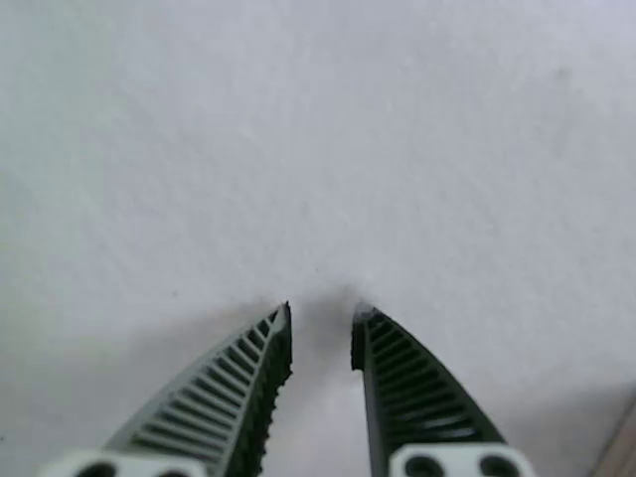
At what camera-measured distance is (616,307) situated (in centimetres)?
12.6

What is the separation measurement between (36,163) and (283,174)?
74mm

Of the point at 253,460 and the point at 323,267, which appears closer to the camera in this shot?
the point at 253,460

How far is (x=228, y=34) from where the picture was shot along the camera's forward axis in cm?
12.6

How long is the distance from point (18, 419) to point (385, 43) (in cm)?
15.7

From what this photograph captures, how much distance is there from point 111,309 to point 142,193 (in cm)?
3.7

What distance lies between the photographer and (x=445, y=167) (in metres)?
0.127

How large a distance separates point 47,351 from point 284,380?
0.246 ft

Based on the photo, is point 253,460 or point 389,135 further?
point 389,135

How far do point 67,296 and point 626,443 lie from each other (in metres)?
0.171

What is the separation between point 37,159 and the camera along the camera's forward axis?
134 mm

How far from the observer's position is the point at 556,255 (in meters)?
0.126

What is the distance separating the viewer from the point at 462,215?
128 mm

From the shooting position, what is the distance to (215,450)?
0.272 feet

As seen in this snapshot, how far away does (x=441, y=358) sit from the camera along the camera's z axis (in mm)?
131

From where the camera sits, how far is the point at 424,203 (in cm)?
12.8

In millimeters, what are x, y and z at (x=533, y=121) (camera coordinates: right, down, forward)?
(61, -30, 124)

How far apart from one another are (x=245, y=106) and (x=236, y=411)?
0.265 ft

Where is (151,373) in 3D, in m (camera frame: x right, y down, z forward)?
(-0.047, 0.042, 0.137)

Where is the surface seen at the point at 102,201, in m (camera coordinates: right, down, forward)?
(-0.061, -0.009, 0.134)
